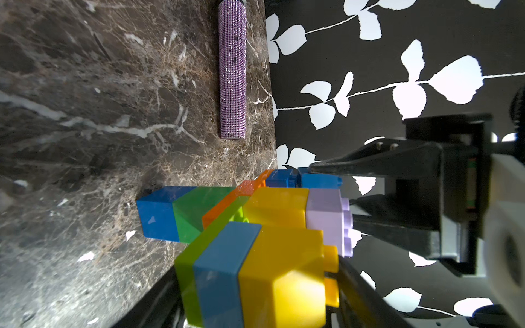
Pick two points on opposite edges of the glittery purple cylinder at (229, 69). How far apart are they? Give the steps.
Physical span: about 3.7 cm
Opposite edges: (219, 69), (245, 69)
Span in the image = 245 - 219 = 26 px
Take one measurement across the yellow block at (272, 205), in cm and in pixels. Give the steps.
Physical span: about 3.6 cm
Opposite edges: (245, 203), (305, 208)
Span in the image = sqrt((305 - 245)^2 + (208 - 203)^2) = 60 px
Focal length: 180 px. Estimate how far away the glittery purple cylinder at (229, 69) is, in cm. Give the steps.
Depth = focal length * physical span / span in the image = 180 * 3.7 / 26 = 25.6 cm
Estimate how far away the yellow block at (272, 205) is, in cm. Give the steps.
Depth = focal length * physical span / span in the image = 180 * 3.6 / 60 = 10.8 cm
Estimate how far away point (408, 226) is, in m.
0.126
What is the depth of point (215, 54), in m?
0.273
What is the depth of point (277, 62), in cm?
61.0
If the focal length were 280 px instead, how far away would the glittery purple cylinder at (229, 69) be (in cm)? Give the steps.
Depth = focal length * physical span / span in the image = 280 * 3.7 / 26 = 39.8 cm
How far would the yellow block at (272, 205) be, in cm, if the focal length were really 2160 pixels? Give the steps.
Depth = focal length * physical span / span in the image = 2160 * 3.6 / 60 = 129.6 cm
